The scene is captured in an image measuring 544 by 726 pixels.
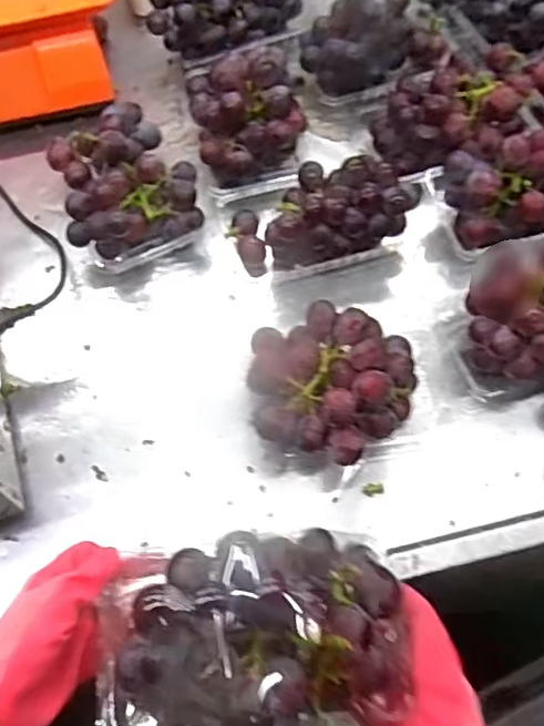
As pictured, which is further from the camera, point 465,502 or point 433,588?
point 433,588

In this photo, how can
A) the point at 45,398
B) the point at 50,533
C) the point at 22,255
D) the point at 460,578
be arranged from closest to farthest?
the point at 50,533, the point at 45,398, the point at 22,255, the point at 460,578

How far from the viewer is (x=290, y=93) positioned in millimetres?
666

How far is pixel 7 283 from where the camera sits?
2.146 ft

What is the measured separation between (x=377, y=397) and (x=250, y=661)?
25.2cm

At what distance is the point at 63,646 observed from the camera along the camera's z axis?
0.37 metres

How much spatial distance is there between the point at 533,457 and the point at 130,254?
1.432 ft

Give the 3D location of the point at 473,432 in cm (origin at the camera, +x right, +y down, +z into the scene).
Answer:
(18.0, 6.3, 59.0)

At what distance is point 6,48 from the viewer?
67.2 cm

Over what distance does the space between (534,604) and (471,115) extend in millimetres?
864

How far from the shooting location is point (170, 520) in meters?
0.56

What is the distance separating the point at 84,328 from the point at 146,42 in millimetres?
415

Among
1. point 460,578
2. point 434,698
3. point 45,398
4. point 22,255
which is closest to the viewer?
point 434,698

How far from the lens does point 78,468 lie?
0.57 meters

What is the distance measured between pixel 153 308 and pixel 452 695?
454 mm

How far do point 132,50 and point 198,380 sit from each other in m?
0.46

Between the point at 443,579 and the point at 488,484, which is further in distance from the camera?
the point at 443,579

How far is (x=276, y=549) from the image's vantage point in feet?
1.27

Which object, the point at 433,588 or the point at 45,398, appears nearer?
the point at 45,398

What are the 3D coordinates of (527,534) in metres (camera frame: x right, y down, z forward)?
(0.202, 0.136, 0.521)

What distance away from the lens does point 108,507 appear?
560 mm

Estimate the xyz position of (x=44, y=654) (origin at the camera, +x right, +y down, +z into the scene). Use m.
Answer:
(-0.126, 0.161, 0.351)

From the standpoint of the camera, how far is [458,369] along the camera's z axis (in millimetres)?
606
